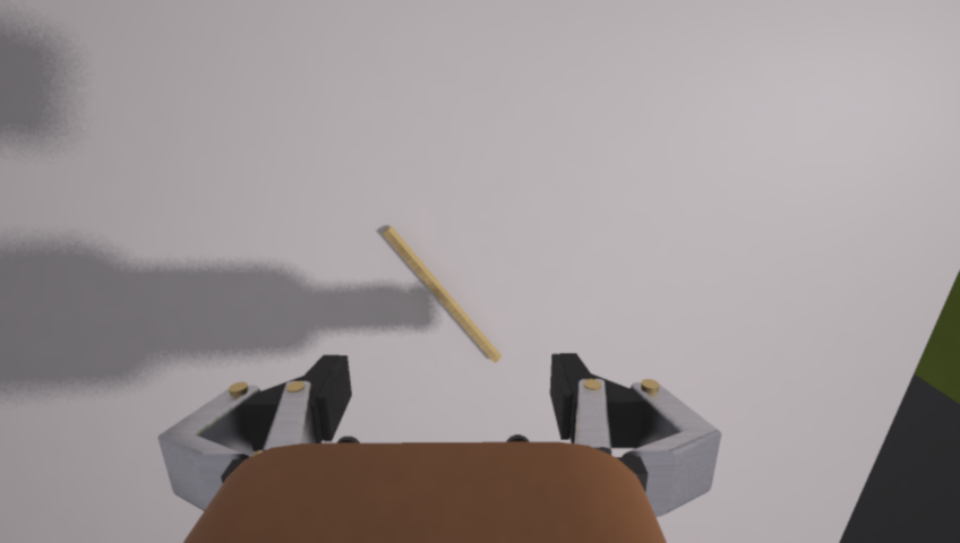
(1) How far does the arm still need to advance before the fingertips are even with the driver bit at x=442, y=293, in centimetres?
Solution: ~5.7 centimetres
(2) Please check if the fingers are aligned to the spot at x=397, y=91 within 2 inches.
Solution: no
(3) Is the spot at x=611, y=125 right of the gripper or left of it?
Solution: right
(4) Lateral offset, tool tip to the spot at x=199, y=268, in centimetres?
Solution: 11.1 centimetres left
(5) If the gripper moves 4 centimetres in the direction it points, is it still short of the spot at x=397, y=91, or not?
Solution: yes
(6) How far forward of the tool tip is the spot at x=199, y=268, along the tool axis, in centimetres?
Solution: ~6.3 centimetres
